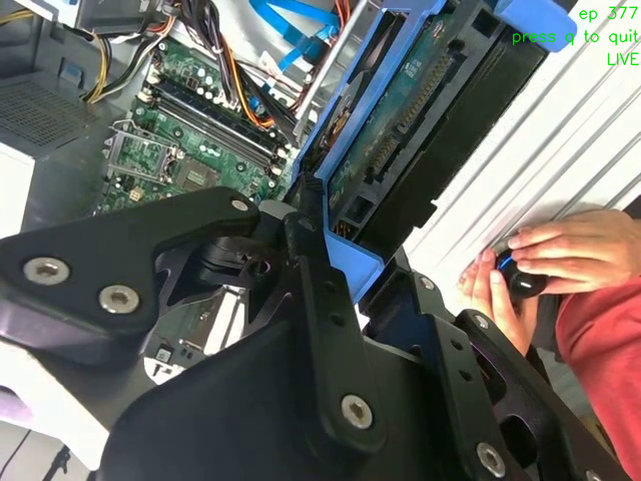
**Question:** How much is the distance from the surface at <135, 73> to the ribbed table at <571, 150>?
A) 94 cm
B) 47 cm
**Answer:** B) 47 cm

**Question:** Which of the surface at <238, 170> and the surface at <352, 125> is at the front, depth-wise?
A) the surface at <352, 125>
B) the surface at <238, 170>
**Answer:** A) the surface at <352, 125>

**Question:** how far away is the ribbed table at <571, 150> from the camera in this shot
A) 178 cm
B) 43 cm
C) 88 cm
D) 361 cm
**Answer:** B) 43 cm

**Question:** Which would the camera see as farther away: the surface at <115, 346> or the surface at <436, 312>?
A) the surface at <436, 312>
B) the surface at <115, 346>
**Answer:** A) the surface at <436, 312>

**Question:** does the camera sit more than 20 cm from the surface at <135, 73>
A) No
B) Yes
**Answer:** B) Yes

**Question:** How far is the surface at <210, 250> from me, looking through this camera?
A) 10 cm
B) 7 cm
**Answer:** A) 10 cm

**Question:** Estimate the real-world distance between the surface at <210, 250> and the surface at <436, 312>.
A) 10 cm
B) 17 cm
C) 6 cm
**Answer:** C) 6 cm

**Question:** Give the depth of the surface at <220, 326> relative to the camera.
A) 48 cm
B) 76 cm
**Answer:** A) 48 cm

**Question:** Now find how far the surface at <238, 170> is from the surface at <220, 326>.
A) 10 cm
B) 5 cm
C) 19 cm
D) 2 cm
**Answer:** C) 19 cm

